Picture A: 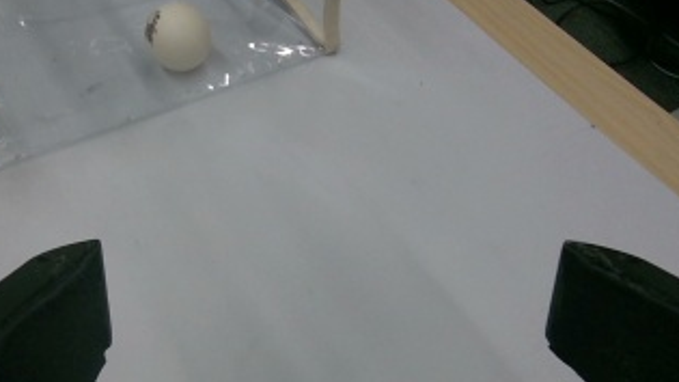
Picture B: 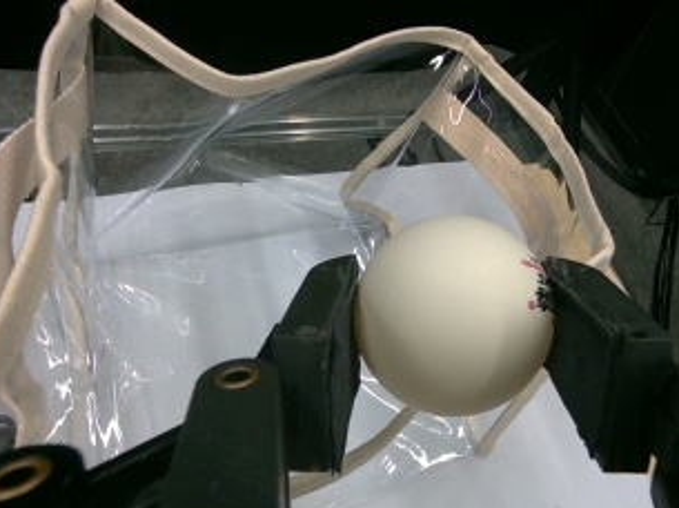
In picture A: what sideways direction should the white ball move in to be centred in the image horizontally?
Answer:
Right.
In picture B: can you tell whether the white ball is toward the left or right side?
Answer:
Right.
